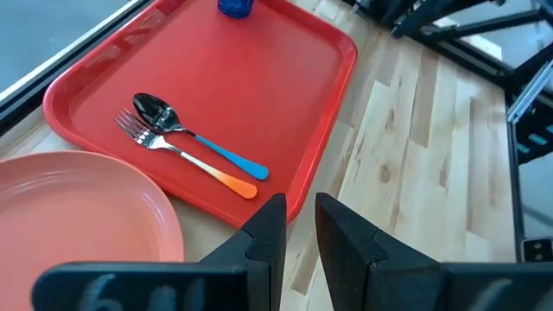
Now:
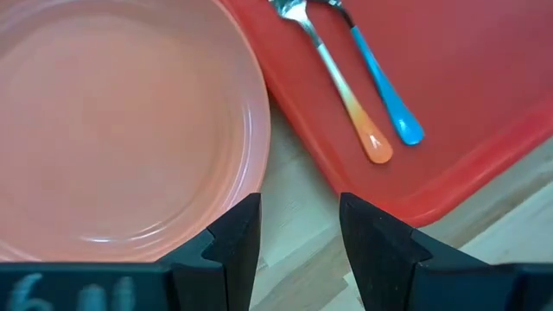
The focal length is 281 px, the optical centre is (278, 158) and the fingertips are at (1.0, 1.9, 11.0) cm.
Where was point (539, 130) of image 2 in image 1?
[322, 139]
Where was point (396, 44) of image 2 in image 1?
[225, 134]
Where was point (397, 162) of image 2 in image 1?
[262, 192]
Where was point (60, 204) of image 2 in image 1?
out of view
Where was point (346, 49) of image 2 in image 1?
[198, 148]
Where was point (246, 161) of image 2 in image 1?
[167, 236]
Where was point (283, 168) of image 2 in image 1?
[195, 231]
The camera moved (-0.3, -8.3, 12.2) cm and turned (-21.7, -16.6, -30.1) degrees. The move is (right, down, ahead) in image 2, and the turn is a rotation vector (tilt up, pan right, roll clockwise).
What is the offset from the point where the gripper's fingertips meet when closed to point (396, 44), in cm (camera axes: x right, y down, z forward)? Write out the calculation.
Match in image 1: (225, 134)
Lens distortion: small
Without the rotation = (225, 134) rotated by (21.7, 16.6, 30.1) degrees = (355, 17)
Disparity in x = 355 - 396 = -41 px
Pixels from centre = 355 - 278 = 77 px
Depth = (focal length * move right - pixels from centre * move ahead) / disparity = (281 * (-0.3) - 77 * 12.2) / (-41) = (-84.3 - 939.4) / (-41) = -1023.7 / (-41) = 25.0 cm
Right of the camera = (x - centre x) * depth / focal length = (396 - 278) * 25.0 / 281 = 10.5 cm
Down from the camera = (y - centre y) * depth / focal length = (44 - 158) * 25.0 / 281 = -10.1 cm
Offset = (right, down, depth) - fingertips = (10.5, -10.1, 25.0) - (1.0, 1.9, 11.0) = (9.5, -12.0, 14.0) cm
Would the fingertips close on that exact spot? no
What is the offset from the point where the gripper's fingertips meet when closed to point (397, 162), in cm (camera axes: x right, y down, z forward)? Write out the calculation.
Match in image 1: (262, 192)
Lens distortion: small
Without the rotation = (262, 192) rotated by (21.7, 16.6, 30.1) degrees = (355, 96)
Disparity in y = 96 - 162 = -66 px
Pixels from centre = 96 - 158 = -62 px
Depth = (focal length * move down - pixels from centre * move ahead) / disparity = (281 * (-8.3) - (-62) * 12.2) / (-66) = (-2332.3 - (-756.4)) / (-66) = -1575.9 / (-66) = 23.9 cm
Right of the camera = (x - centre x) * depth / focal length = (397 - 278) * 23.9 / 281 = 10.1 cm
Down from the camera = (y - centre y) * depth / focal length = (162 - 158) * 23.9 / 281 = 0.3 cm
Offset = (right, down, depth) - fingertips = (10.1, 0.3, 23.9) - (1.0, 1.9, 11.0) = (9.1, -1.6, 12.9) cm
Would the fingertips close on that exact spot? no
